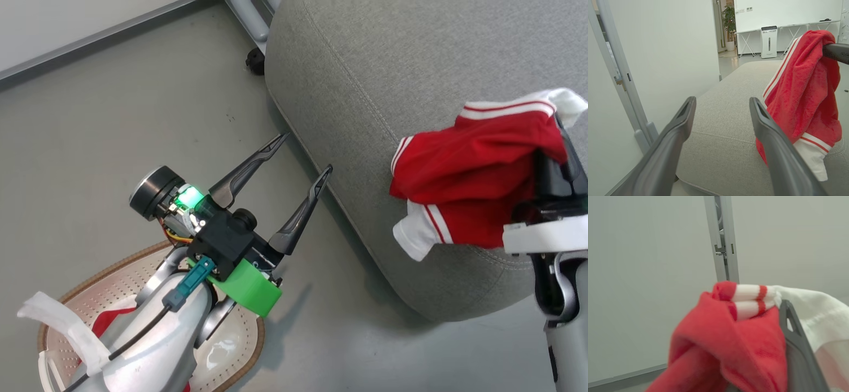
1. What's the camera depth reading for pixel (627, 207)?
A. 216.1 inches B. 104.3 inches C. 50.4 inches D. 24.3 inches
D
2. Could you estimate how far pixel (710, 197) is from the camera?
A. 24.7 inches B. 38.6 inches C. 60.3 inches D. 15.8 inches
A
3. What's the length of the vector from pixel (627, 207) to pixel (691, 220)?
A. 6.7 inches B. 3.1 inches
A
